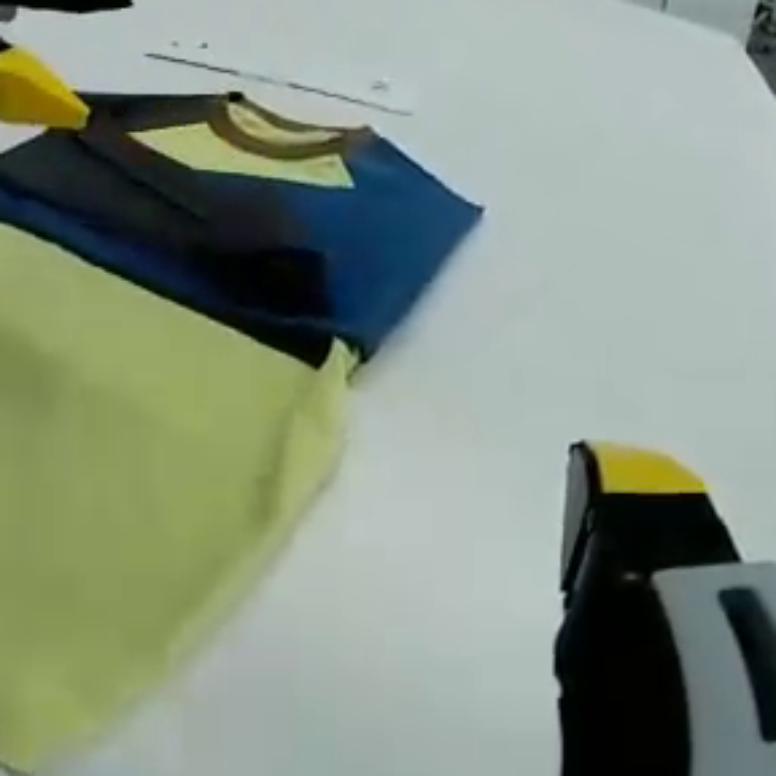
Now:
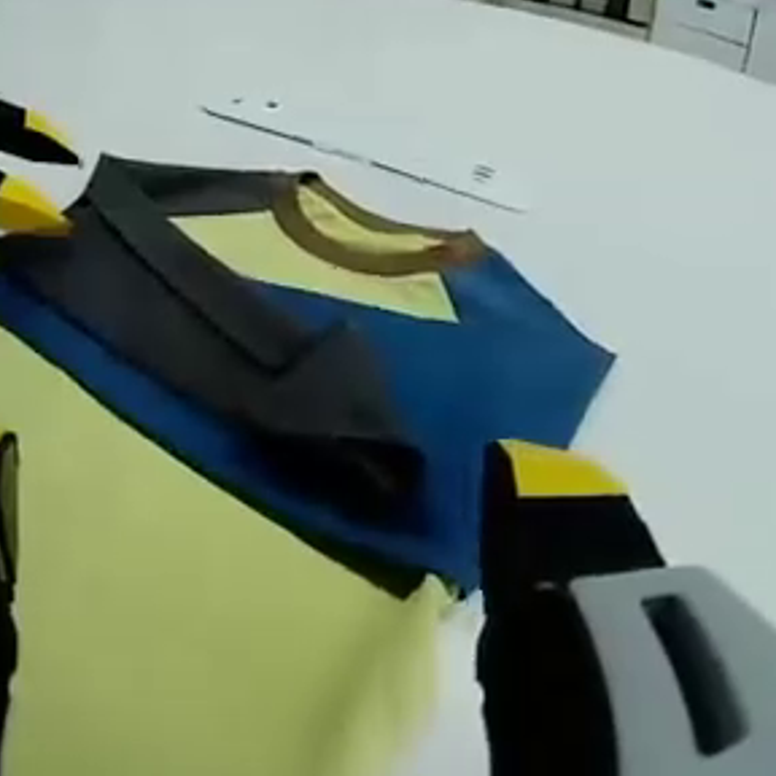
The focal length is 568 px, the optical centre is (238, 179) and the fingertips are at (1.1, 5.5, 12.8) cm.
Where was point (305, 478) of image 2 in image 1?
[238, 288]
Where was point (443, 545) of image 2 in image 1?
[343, 320]
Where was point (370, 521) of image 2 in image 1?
[286, 311]
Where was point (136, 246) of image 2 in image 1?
[102, 152]
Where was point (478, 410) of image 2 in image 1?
[370, 245]
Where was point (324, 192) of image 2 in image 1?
[248, 106]
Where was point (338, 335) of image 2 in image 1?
[259, 199]
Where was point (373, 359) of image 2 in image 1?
[287, 212]
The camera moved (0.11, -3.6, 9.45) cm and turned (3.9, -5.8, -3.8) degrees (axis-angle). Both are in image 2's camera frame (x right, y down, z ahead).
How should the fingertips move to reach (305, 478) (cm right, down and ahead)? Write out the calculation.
In image 1: (238, 288)
Lens distortion: too large to triangulate
Depth ≈ 19.6 cm
Right of the camera ≈ 2.6 cm
Down from the camera ≈ 11.5 cm
Offset = (right, down, depth) − fingertips = (2.6, 11.5, 19.6) − (1.1, 5.5, 12.8) = (1.5, 6.0, 6.8) cm
Is that point where the fingertips would close? no
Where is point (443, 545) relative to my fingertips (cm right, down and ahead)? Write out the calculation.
In image 1: (343, 320)
Lens distortion: too large to triangulate
Depth ≈ 15.7 cm
Right of the camera ≈ 7.0 cm
Down from the camera ≈ 12.6 cm
Offset = (right, down, depth) − fingertips = (7.0, 12.6, 15.7) − (1.1, 5.5, 12.8) = (5.9, 7.1, 2.9) cm
Is that point where the fingertips would close? no
